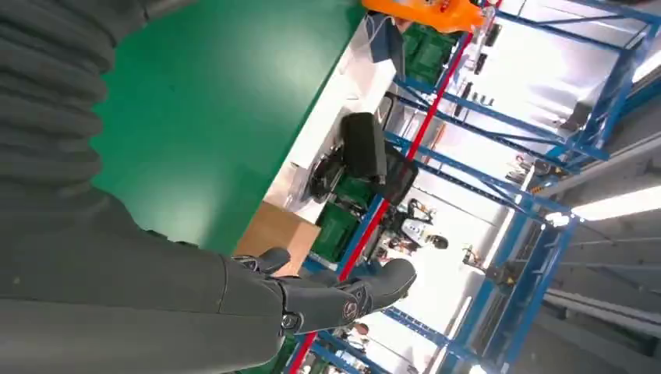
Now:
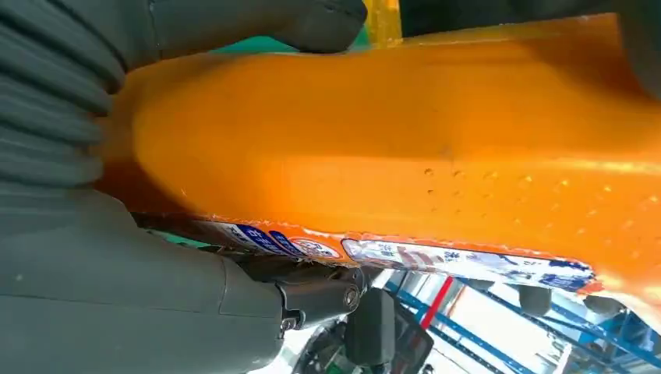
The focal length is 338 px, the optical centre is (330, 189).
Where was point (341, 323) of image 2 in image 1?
[339, 149]
